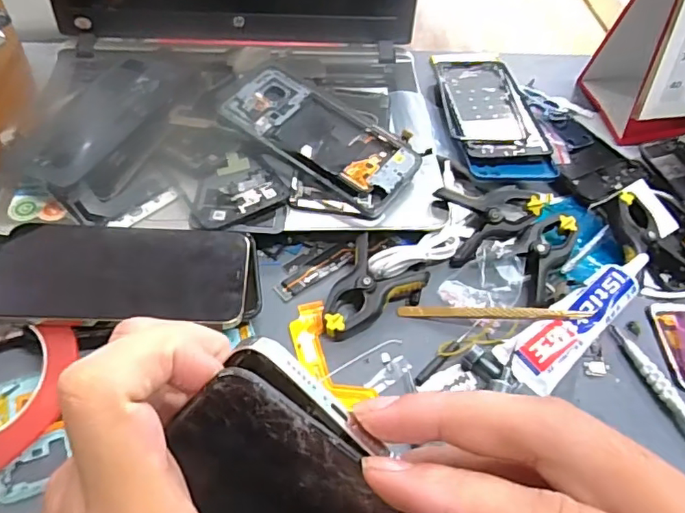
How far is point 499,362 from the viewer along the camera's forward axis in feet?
1.19

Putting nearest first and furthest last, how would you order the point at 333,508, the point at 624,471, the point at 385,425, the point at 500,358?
the point at 624,471 < the point at 385,425 < the point at 333,508 < the point at 500,358

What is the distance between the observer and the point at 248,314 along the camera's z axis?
1.210 ft

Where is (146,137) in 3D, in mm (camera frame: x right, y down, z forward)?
(-159, -97, 440)

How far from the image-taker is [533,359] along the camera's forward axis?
36.2 centimetres

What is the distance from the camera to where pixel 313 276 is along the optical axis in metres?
0.41

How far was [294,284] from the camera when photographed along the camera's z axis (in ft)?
1.32

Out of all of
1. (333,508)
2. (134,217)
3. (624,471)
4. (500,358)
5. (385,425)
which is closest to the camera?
(624,471)

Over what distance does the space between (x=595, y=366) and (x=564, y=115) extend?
261 millimetres

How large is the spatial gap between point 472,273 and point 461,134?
0.14m

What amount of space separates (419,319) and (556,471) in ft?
0.81

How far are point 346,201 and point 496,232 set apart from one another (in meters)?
0.12

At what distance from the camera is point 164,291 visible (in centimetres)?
34.8

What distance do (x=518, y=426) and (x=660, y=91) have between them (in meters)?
0.45

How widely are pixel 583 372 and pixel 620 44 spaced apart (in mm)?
333

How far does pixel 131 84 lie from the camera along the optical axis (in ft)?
1.53

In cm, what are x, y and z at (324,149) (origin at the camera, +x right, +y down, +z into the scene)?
(-1.5, -8.8, 44.3)

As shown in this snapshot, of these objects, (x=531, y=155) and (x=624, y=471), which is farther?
(x=531, y=155)

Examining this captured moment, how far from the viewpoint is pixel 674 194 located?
0.46m

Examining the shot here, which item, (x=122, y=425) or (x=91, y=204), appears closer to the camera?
(x=122, y=425)

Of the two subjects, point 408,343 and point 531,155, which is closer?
point 408,343

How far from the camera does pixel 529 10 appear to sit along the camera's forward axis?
2.31 m

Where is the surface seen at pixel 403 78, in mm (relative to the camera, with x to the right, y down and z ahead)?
(59, -175, 531)
